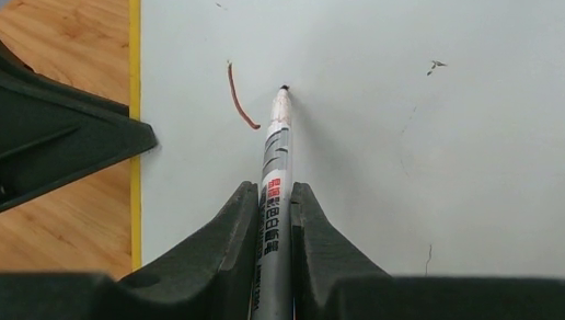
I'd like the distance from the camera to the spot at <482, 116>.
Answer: 0.175 metres.
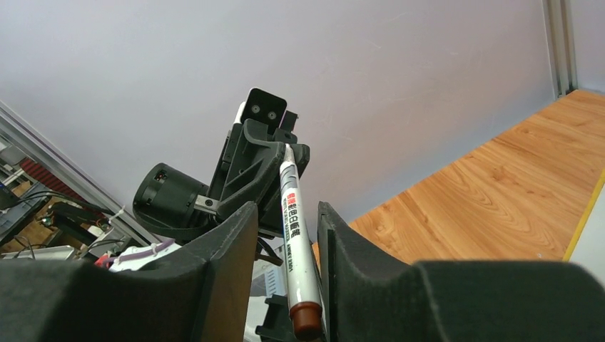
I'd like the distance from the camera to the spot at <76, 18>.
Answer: 0.512 metres.
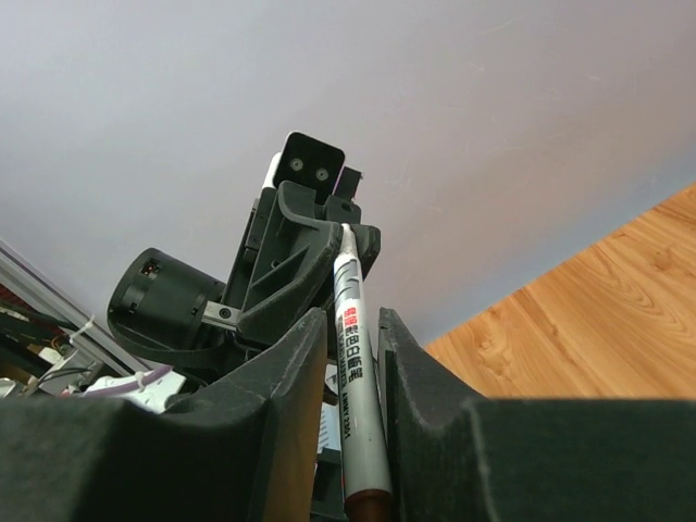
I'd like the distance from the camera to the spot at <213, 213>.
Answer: 0.650 metres.
